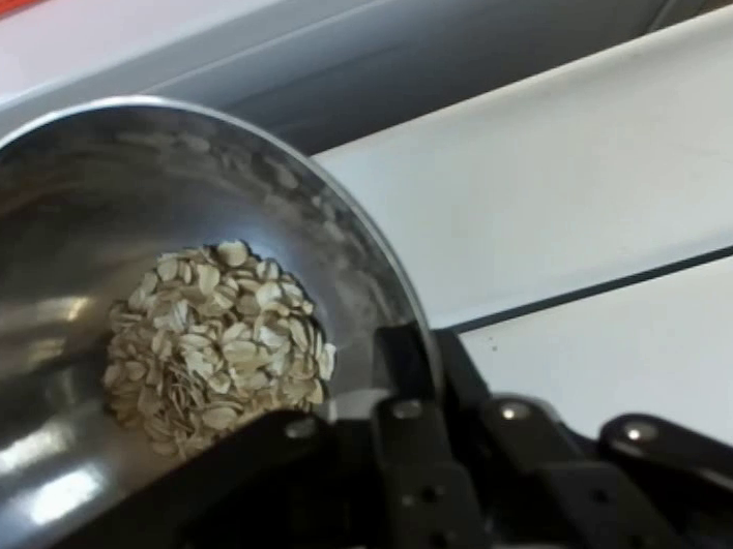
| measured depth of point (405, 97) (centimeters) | 47.1 |
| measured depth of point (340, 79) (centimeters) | 41.0 |
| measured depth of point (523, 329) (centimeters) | 30.0 |
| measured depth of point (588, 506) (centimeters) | 9.9 |
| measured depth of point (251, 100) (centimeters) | 40.1 |
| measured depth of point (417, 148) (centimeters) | 30.7 |
